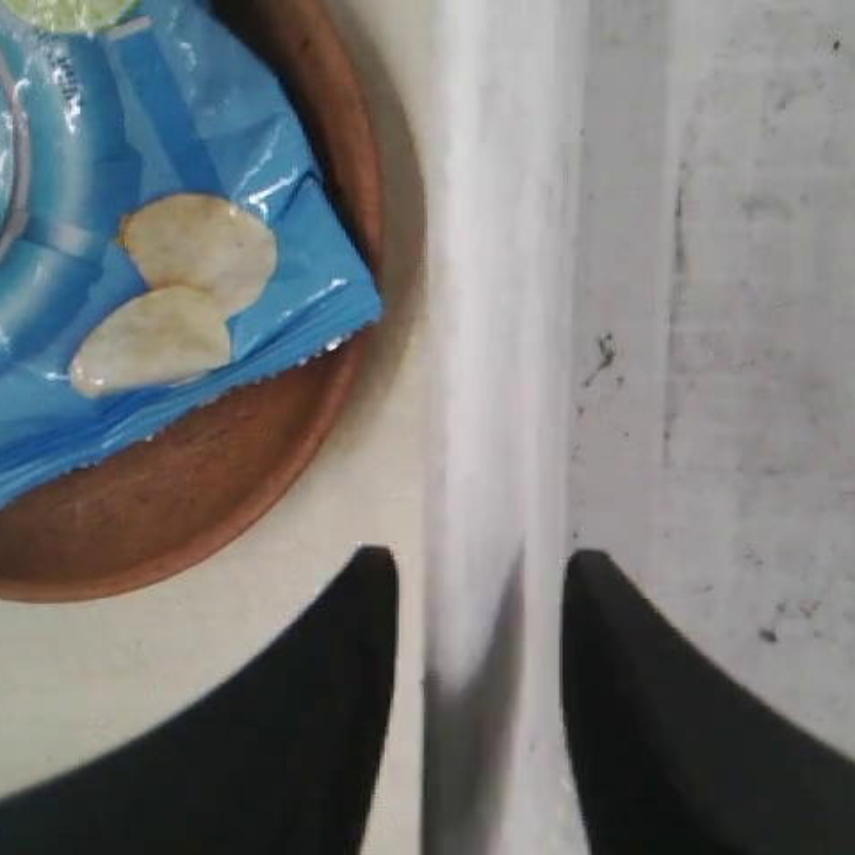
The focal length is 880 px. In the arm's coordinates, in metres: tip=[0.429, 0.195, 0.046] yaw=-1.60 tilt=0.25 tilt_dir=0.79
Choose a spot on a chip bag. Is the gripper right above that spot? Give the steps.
Chip bag: pixel (68, 234)
Spot straight below the gripper: (510, 517)
Gap right in the image ≈ -0.069 m
Gap up in the image ≈ 0.053 m
Image right, in the arm's axes = (cos(yaw), sin(yaw)) = (cos(-1.60), sin(-1.60)) = (-0.029, -1.000)
Image up, in the arm's axes = (-sin(yaw), cos(yaw)) = (1.000, -0.029)
Move = gap right × image right + gap up × image up = -0.069 × (-0.029, -1.000) + 0.053 × (1.000, -0.029) = (0.055, 0.067) m
Goal = tip + move = (0.429, 0.195) + (0.055, 0.067) = (0.484, 0.262) m
Length of the move = √(0.055² + 0.067²) = 0.087 m
Lined up (within 0.02 m)? 0.087 ≥ 0.02, so no
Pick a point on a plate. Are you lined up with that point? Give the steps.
Plate: pixel (227, 519)
Spot straight below the gripper: (510, 517)
Gap right in the image ≈ -0.052 m
Gap up in the image ≈ 0.000 m
Image right, in the arm's axes = (cos(yaw), sin(yaw)) = (cos(-1.60), sin(-1.60)) = (-0.029, -1.000)
Image up, in the arm's axes = (-sin(yaw), cos(yaw)) = (1.000, -0.029)
Move = gap right × image right + gap up × image up = -0.052 × (-0.029, -1.000) + 0.000 × (1.000, -0.029) = (0.002, 0.052) m
Goal = tip + move = (0.429, 0.195) + (0.002, 0.052) = (0.431, 0.247) m
Length of the move = √(0.002² + 0.052²) = 0.052 m
Lined up (within 0.02 m)? 0.052 ≥ 0.02, so no
